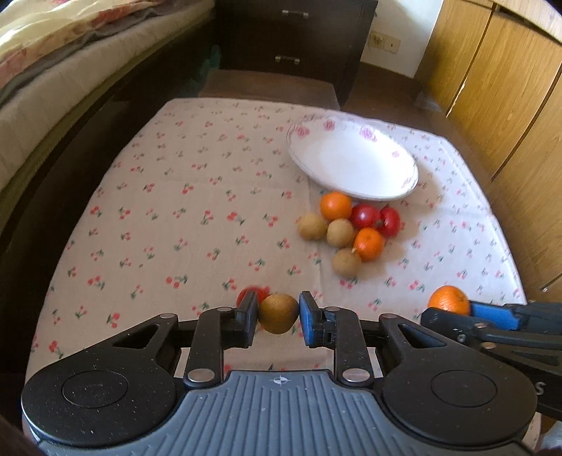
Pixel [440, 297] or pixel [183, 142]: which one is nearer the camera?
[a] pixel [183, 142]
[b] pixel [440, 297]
[b]
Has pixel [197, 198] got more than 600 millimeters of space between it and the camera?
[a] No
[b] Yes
[a]
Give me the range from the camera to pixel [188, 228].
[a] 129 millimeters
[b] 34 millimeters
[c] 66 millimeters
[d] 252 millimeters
[d]
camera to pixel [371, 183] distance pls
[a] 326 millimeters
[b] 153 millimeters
[a]
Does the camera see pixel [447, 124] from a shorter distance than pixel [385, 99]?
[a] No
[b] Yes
[b]
